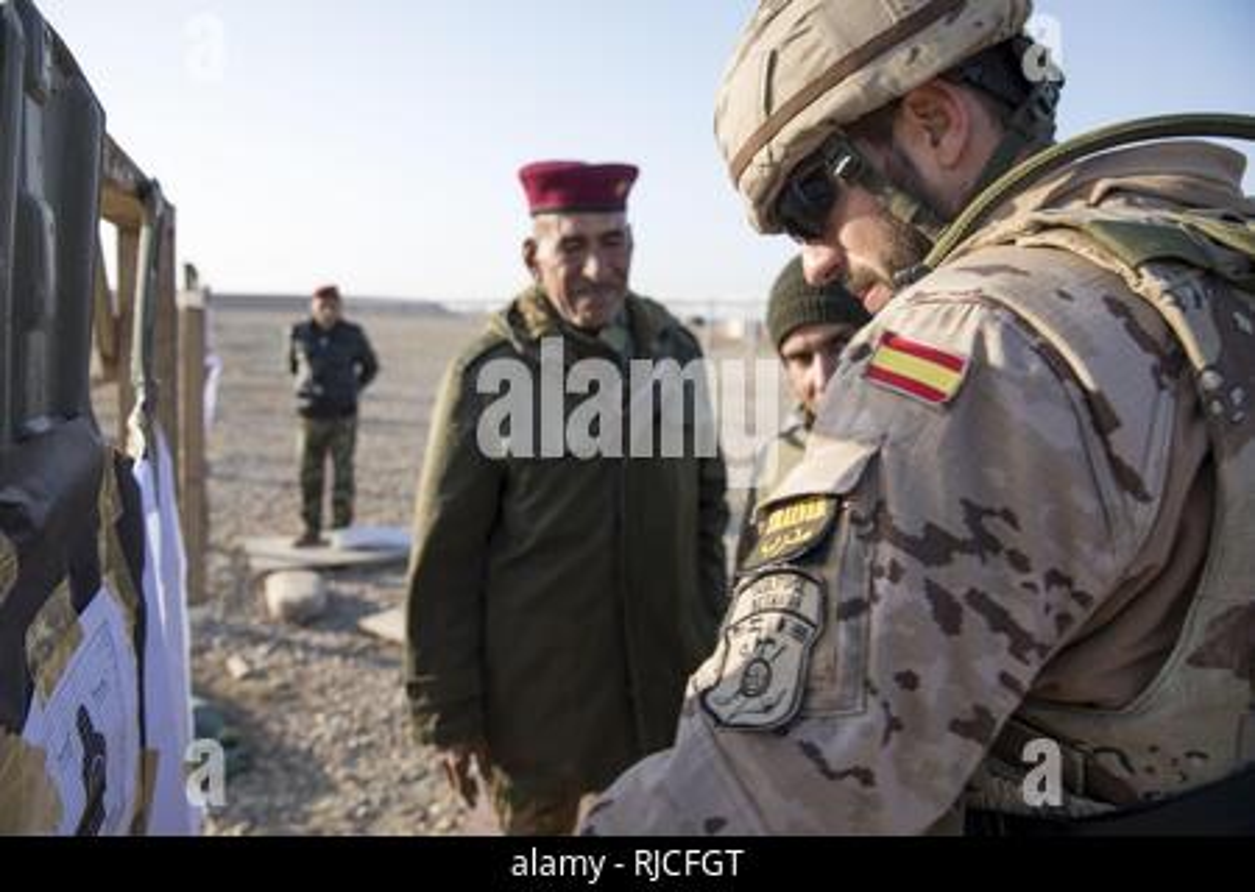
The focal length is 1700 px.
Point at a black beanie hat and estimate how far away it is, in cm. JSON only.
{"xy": [810, 305], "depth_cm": 308.9}
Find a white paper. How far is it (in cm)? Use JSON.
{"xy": [93, 726], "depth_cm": 194.3}
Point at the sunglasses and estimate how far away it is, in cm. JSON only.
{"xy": [818, 188], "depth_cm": 208.1}
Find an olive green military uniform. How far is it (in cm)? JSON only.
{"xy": [559, 575], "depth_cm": 308.7}
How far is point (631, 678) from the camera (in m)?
3.123
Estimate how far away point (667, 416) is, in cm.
321.0
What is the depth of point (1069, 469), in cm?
178.8
